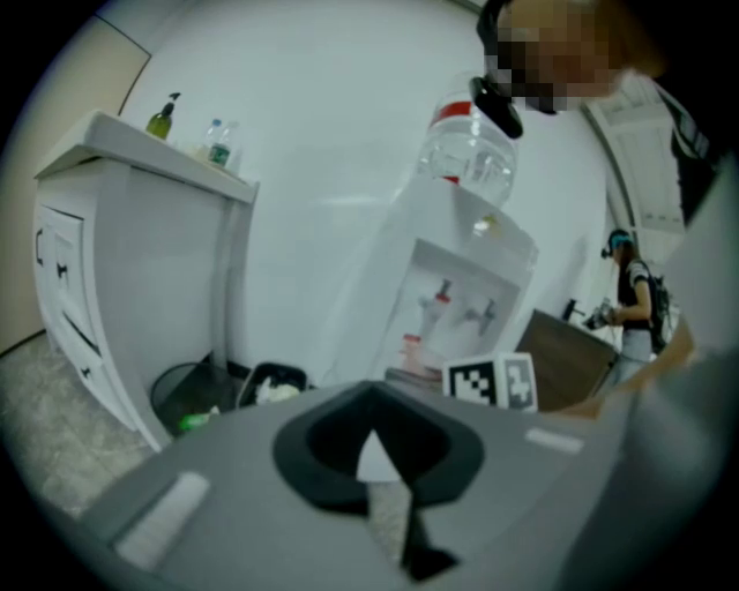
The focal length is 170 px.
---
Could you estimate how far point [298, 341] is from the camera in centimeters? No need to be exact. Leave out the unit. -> 61
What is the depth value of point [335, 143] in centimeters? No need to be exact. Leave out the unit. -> 45
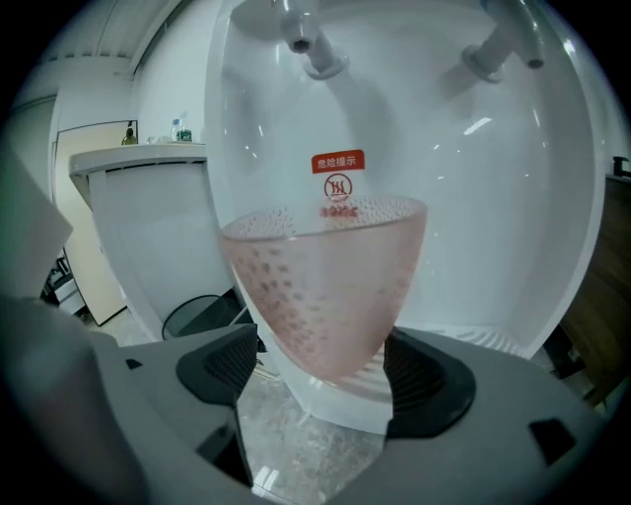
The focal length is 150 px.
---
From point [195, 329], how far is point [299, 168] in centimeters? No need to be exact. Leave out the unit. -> 66
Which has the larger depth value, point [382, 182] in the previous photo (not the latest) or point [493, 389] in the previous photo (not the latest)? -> point [382, 182] in the previous photo (not the latest)
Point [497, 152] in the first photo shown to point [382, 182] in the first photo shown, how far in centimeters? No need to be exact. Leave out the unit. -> 34
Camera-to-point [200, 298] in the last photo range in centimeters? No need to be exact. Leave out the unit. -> 48
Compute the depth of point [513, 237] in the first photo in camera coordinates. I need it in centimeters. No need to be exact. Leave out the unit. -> 25
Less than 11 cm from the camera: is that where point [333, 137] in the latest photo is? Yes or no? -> yes
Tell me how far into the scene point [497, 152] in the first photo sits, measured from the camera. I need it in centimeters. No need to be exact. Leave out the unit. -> 26
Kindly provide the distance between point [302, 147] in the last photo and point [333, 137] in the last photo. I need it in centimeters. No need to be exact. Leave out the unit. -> 2
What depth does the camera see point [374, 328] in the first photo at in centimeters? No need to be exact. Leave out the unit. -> 28
